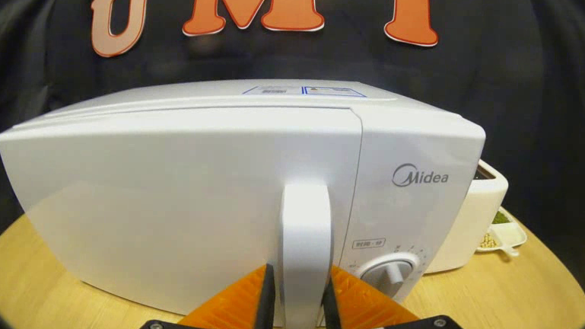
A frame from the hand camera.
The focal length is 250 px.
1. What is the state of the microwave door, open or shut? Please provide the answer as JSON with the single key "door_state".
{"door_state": "shut"}
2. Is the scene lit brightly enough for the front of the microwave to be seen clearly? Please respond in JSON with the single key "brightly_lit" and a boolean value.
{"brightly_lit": true}
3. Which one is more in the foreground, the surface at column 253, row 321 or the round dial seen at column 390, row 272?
the surface at column 253, row 321
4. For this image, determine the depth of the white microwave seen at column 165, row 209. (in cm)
12.0 cm
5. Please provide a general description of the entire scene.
A white Midea microwave stands on a light wooden surface, with the orange and black fingers of a gripper in front of it. To its right are a white box-like object and a small white dish holding yellowish and green contents. A black cloth bearing large orange letters hangs in the background.
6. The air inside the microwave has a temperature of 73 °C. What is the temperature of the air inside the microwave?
The air inside the microwave is at 73 °C.
